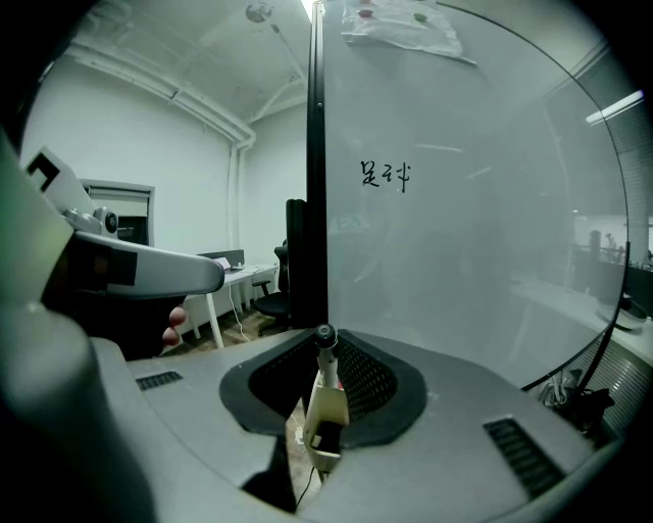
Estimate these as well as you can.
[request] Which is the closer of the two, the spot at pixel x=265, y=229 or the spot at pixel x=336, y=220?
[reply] spot at pixel x=336, y=220
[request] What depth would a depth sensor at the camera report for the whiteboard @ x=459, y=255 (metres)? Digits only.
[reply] 0.13
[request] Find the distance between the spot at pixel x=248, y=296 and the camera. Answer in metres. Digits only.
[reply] 2.38
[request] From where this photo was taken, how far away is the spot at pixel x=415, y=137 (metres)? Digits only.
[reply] 0.12
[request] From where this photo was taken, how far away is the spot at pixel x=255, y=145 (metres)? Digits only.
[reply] 2.17
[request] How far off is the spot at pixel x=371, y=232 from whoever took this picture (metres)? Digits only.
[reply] 0.14
